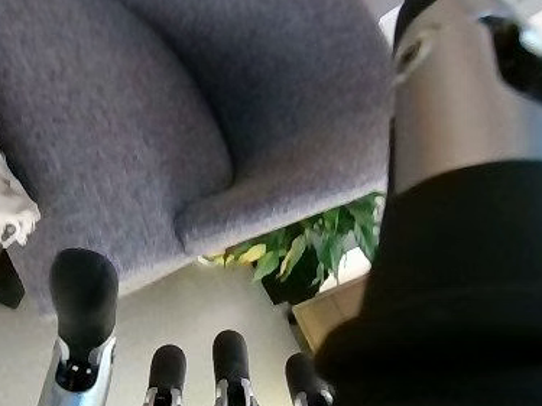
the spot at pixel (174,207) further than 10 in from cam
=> Yes
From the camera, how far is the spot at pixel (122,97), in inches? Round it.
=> That's 25 in.
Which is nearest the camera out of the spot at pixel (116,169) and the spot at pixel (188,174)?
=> The spot at pixel (116,169) is the nearer one.
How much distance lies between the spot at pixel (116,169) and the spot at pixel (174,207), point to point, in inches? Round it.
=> I get 4 in.
